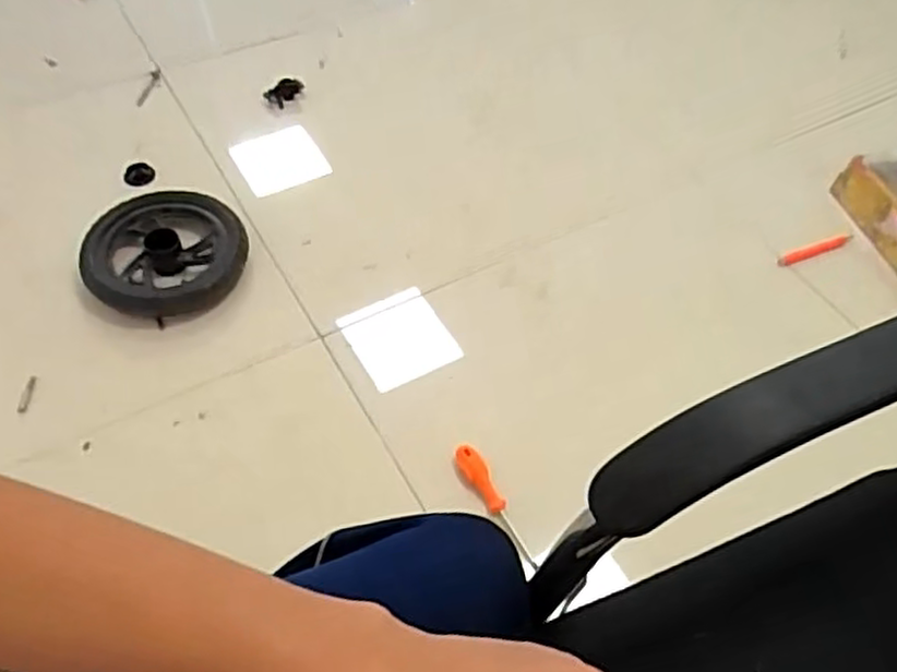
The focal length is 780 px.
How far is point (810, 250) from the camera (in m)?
1.437
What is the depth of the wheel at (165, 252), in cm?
132.7
